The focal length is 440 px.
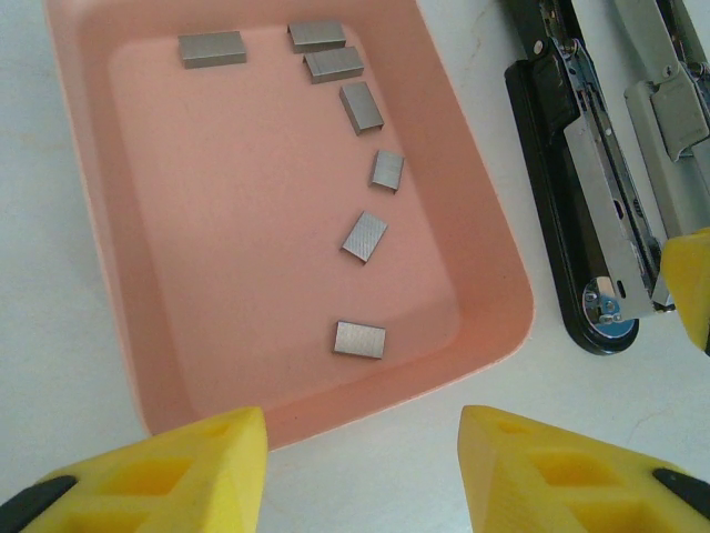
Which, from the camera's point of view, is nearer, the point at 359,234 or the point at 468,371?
the point at 468,371

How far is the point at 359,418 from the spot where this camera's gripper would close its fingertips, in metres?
0.04

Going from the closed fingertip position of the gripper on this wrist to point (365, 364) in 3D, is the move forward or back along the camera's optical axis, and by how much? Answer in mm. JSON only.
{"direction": "forward", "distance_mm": 80}

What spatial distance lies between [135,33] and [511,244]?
6.93 inches

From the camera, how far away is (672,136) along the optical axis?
228 mm

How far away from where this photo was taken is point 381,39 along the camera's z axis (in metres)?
0.20

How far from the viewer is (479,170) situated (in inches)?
6.32

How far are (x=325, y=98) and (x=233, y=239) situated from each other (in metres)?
0.08

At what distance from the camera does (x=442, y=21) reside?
9.07 inches

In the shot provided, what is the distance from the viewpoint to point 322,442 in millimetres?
166

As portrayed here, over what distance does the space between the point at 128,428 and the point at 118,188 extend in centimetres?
8.7

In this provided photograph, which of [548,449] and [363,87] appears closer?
[548,449]

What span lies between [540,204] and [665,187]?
0.248 ft

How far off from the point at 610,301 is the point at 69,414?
0.22m

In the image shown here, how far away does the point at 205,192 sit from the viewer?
0.584 ft

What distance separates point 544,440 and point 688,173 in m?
0.23

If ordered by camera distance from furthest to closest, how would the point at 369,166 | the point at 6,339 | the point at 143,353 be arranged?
1. the point at 369,166
2. the point at 6,339
3. the point at 143,353

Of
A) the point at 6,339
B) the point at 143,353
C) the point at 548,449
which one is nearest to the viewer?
the point at 548,449

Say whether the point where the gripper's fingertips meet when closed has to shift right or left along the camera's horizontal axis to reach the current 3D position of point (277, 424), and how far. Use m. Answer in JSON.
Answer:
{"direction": "left", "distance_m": 0.027}

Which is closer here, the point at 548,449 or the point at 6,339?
the point at 548,449

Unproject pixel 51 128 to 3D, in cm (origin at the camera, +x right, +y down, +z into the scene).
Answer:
(-12.1, -5.5, 17.2)

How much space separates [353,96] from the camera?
20.0 cm

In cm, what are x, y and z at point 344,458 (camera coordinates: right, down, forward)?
(-0.4, 7.3, 16.6)

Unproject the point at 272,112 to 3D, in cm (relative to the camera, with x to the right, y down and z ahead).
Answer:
(-3.7, -6.8, 19.3)

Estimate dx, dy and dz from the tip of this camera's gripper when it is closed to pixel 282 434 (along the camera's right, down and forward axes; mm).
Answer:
(-24, 16, 39)

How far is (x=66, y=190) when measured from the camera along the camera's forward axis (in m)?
0.17

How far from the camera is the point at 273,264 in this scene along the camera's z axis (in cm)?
17.7
